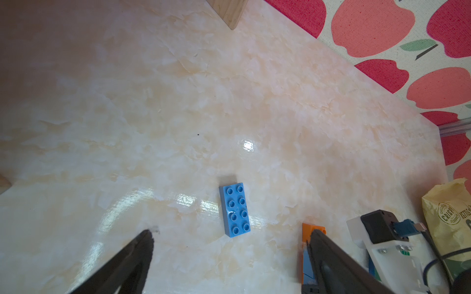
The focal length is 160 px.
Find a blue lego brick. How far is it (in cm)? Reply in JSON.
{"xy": [233, 193], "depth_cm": 23.2}
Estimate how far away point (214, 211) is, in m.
0.237
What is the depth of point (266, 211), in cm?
26.7
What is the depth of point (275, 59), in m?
0.357
